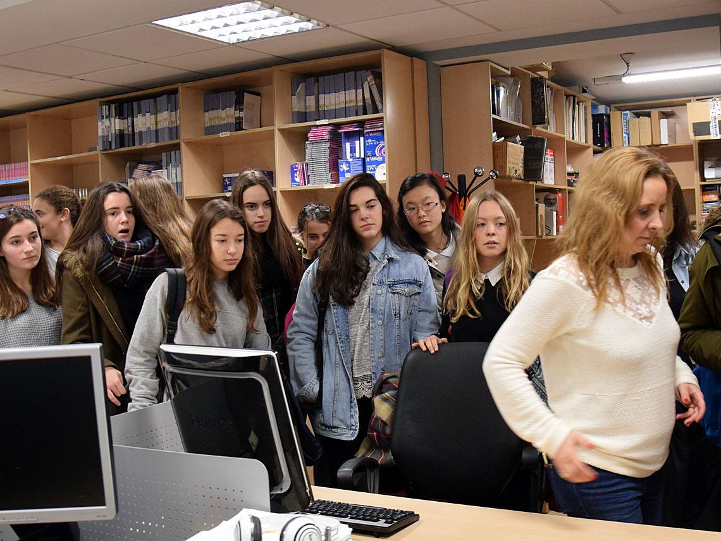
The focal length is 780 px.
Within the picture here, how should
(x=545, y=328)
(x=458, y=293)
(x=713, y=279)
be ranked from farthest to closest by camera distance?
1. (x=458, y=293)
2. (x=713, y=279)
3. (x=545, y=328)

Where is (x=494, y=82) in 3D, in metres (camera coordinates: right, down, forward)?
(0.95, -1.33, 5.55)

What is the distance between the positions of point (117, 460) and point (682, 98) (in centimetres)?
853

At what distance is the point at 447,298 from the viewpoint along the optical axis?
2793 mm

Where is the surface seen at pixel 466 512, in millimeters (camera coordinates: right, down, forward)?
(259, 591, 1918)

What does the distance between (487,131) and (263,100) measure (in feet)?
5.97

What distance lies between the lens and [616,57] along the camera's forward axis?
656 cm

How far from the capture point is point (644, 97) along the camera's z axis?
28.3ft

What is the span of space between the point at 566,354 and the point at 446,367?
782 millimetres

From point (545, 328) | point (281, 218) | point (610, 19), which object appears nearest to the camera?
point (545, 328)

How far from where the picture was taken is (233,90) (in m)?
6.08

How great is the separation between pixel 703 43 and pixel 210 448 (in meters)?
5.34

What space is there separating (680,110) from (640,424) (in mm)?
8014

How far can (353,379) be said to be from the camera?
2.79 m

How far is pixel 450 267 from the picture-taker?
10.0 feet

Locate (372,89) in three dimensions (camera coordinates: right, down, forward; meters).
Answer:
(0.08, -1.21, 5.23)

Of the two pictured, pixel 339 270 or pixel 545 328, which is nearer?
pixel 545 328

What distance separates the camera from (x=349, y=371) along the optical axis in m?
2.78

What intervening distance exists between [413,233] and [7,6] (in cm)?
271

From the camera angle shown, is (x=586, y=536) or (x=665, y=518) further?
(x=665, y=518)

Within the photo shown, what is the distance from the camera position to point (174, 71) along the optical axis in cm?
589

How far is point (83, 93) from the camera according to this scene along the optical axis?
6.63 metres

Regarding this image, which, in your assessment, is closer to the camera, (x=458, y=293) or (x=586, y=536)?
(x=586, y=536)
